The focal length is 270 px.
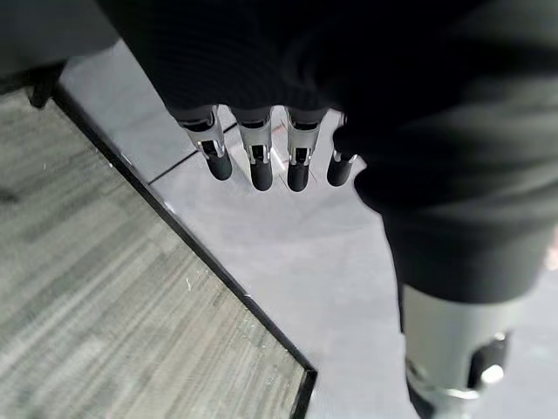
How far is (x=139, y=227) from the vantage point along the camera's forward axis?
0.66m

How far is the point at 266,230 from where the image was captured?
0.61 m

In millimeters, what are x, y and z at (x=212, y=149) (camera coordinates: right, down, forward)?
(-39, -38, 143)

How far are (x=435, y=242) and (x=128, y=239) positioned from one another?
2.281 feet

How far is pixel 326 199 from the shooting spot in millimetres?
505

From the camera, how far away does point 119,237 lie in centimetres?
62.1

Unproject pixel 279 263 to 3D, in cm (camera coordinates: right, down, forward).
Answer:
(-1.7, 9.6, 66.7)

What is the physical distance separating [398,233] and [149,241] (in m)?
0.70

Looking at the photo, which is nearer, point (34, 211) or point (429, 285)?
point (429, 285)

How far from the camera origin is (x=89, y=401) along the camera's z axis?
0.52m

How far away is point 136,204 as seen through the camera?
2.185ft

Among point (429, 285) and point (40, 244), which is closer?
point (429, 285)

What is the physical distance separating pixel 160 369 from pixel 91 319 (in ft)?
0.63

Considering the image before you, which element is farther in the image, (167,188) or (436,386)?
(167,188)

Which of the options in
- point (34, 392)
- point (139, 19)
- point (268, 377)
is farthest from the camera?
point (268, 377)

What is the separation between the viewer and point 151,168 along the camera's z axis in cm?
63.0

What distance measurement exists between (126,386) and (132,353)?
0.06 meters

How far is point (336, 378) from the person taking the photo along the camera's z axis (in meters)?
0.92

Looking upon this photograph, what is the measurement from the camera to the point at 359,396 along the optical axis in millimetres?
861

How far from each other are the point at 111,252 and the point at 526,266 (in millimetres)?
694

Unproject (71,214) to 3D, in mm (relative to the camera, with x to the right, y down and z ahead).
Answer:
(-438, -19, 562)

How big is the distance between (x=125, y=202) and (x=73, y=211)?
0.10 meters

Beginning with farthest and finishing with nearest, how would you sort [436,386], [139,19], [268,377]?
1. [268,377]
2. [436,386]
3. [139,19]
